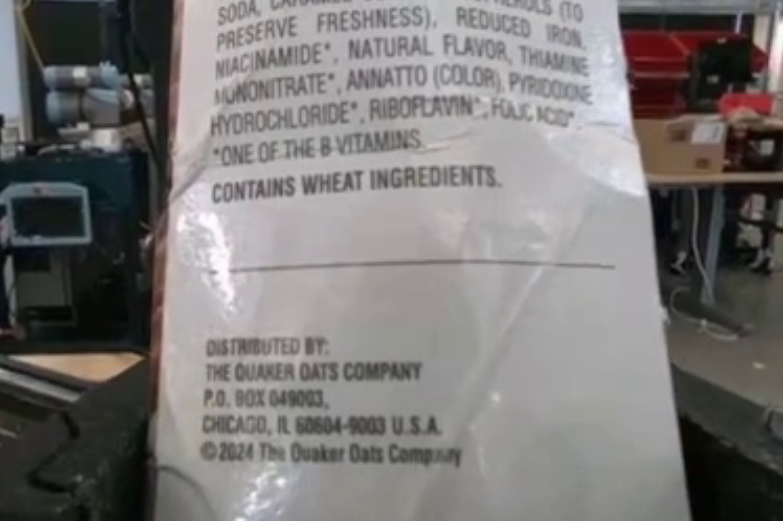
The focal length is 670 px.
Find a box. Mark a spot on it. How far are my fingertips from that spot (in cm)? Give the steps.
Where the fingertips would meet: pixel (384, 349), depth ≈ 10.9 cm
Box: pixel (681, 141), depth ≈ 290.3 cm
Ahead = object depth − fingertip depth = 290.3 − 10.9 = 279.4 cm
Right of the fingertips ≈ 156.6 cm
Down from the fingertips ≈ -42.8 cm
Total distance = √(ahead² + right² + down²) = √(279.4² + 156.6² + (-42.8)²) = 323.1 cm
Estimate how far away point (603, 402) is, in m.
0.065
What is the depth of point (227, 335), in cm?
6.9
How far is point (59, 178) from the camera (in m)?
2.418
